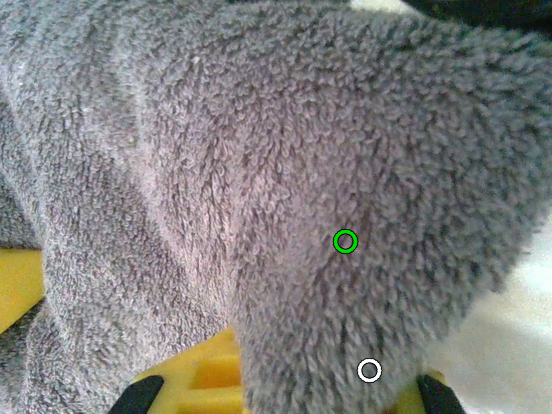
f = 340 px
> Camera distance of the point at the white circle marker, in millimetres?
62 mm
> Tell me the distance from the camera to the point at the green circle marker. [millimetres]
69 mm
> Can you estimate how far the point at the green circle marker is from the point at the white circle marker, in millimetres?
24 mm
